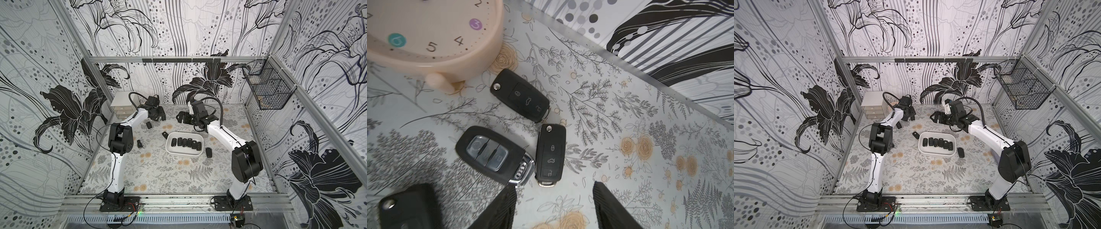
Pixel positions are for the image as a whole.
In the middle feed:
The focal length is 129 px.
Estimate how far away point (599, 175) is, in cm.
19.0
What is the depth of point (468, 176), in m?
0.134
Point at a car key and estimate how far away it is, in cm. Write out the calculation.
Position in the image: (550, 154)
Edge pixels: (536, 153), (564, 156)
Size in pixels = √((564 − 536)² + (156 − 153)²) = 28 px
Actual size ≈ 3.5 cm
Depth = focal length × actual size / size in pixels = 129 × 3.5 / 28 = 16.1 cm
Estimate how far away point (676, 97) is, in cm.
29.0
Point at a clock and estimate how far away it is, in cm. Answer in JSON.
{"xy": [426, 39], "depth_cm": 10.6}
